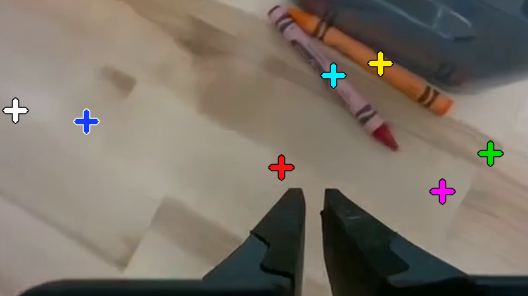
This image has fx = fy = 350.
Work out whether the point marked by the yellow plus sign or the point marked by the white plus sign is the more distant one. point marked by the white plus sign
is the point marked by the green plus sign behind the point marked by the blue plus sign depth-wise no
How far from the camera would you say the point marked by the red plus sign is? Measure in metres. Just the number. 0.174
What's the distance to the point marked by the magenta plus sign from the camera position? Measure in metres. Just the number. 0.161
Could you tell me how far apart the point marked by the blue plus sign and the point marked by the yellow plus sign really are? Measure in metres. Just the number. 0.156
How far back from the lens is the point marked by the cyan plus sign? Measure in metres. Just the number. 0.172
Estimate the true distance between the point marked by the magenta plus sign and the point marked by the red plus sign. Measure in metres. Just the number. 0.079
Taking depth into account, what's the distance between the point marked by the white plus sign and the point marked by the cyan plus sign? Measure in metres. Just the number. 0.173
